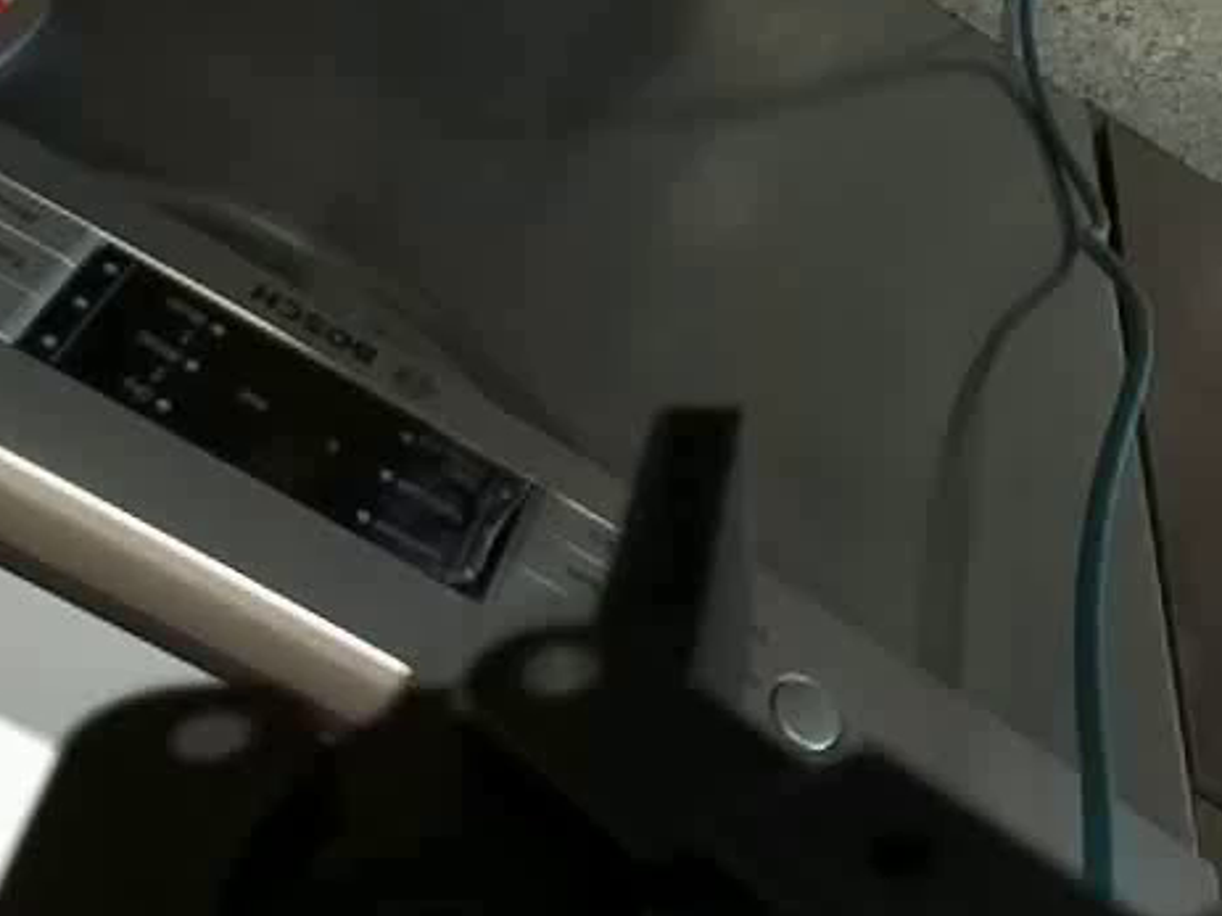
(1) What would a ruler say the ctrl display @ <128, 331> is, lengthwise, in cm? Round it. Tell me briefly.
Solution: 12 centimeters, roughly.
